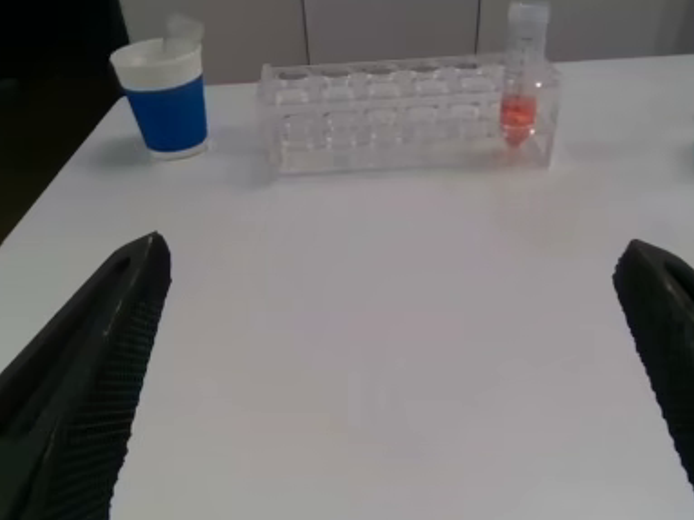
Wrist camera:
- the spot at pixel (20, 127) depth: 2.61 m
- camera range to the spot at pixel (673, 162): 0.48 m
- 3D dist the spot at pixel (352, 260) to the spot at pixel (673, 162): 0.29 m
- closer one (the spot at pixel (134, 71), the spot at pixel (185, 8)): the spot at pixel (134, 71)
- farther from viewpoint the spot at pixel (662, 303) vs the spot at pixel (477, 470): the spot at pixel (477, 470)
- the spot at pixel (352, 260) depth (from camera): 0.40 m
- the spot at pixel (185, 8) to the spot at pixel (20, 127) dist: 1.81 m
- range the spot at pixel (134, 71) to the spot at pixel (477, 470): 0.41 m
